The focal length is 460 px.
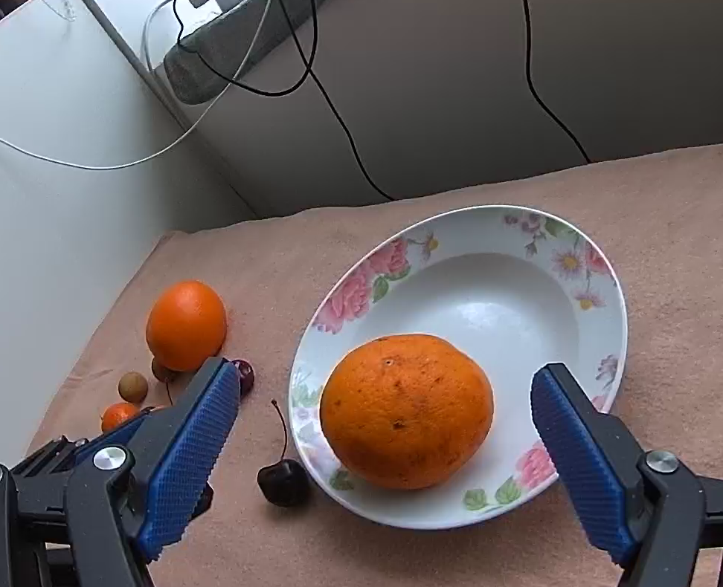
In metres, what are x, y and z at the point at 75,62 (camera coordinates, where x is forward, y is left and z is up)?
(0.462, 0.386, 0.293)

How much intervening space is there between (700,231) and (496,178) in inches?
11.51

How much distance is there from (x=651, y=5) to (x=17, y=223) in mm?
684

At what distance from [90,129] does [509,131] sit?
51.4 cm

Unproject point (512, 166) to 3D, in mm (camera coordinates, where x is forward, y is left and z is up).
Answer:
(453, -160, 133)

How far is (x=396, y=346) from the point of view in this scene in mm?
196

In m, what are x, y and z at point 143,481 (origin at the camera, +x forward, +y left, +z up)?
(0.071, 0.039, -0.035)

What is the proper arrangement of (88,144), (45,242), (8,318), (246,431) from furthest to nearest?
(88,144), (45,242), (8,318), (246,431)

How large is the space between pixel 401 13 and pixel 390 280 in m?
0.26

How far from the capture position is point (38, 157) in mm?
433

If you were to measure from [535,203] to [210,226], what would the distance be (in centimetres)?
51.5

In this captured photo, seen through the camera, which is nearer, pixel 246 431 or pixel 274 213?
pixel 246 431

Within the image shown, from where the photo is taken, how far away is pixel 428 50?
1.251 feet

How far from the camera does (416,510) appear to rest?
0.17 metres

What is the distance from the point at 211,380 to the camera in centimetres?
10.4

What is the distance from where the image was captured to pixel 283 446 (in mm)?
271

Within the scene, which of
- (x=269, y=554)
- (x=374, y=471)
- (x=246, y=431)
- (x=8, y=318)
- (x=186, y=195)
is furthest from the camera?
(x=186, y=195)

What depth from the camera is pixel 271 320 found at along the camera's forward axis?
355mm

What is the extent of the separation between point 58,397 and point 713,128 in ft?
2.54

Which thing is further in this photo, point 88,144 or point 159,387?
point 88,144

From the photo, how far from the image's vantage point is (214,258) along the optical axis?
0.47 metres

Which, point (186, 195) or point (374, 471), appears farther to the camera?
point (186, 195)

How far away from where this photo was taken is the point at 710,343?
167 millimetres
